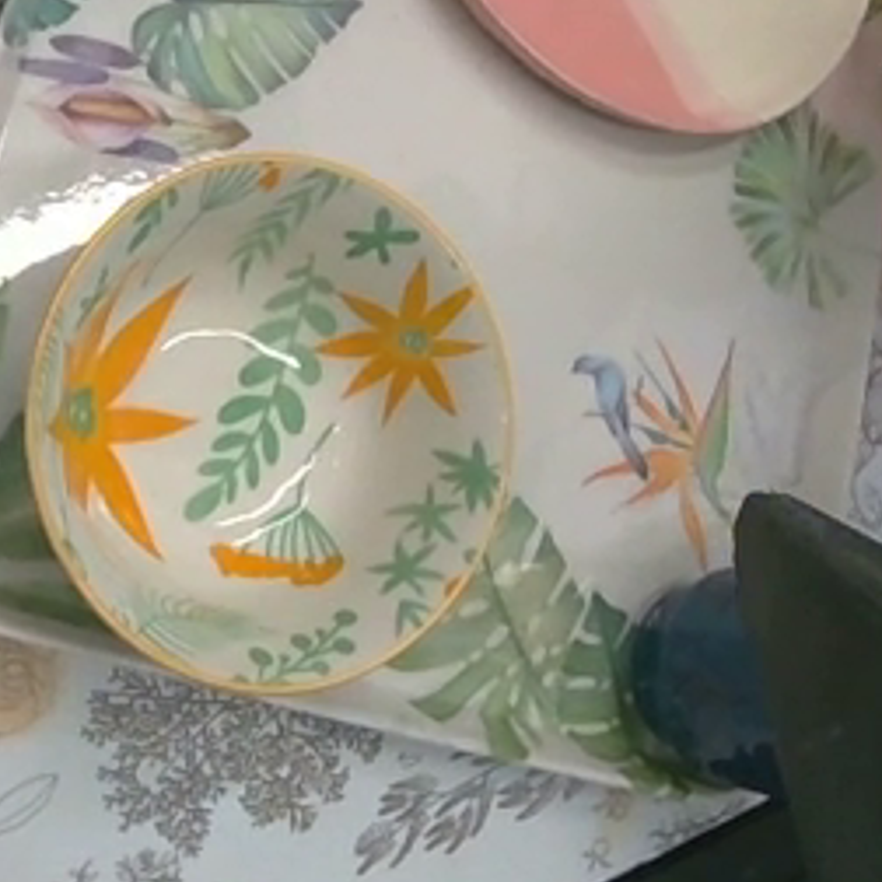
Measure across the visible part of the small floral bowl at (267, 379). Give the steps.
True size ≈ 12.0 cm
Edges: (269, 155), (269, 691)
Size in pixels = 691 - 155 = 536 px
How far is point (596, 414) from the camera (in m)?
0.421
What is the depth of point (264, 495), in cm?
35.1
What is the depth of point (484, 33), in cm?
41.3
